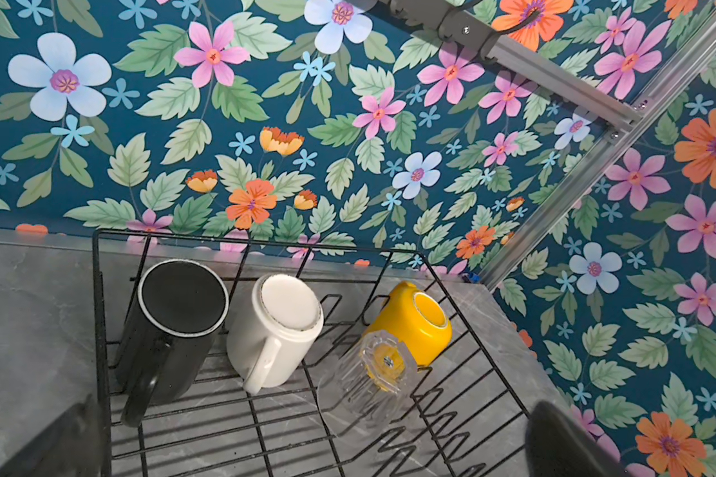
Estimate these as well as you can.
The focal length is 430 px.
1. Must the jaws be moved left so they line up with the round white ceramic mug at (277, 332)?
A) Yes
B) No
A)
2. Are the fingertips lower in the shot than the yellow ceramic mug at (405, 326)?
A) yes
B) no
A)
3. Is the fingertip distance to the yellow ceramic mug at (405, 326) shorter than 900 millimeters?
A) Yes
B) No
A)
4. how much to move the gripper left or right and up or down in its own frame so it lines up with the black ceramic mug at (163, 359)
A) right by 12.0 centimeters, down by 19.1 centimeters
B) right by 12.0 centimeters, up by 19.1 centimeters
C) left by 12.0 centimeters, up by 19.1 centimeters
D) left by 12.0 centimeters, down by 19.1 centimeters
D)
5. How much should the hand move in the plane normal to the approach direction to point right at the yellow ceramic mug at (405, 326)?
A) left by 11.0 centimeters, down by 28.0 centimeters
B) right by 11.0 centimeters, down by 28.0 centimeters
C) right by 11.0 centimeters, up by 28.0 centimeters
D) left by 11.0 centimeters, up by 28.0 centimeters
B)
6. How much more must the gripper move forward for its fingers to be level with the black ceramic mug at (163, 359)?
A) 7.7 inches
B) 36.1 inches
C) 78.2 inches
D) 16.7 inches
A)
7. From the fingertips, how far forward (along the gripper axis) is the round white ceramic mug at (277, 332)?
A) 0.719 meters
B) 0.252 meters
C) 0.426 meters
B)
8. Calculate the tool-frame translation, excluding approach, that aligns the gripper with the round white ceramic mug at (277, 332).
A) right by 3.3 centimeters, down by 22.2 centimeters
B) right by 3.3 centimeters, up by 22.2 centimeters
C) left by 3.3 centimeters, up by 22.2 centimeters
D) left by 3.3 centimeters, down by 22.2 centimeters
D)
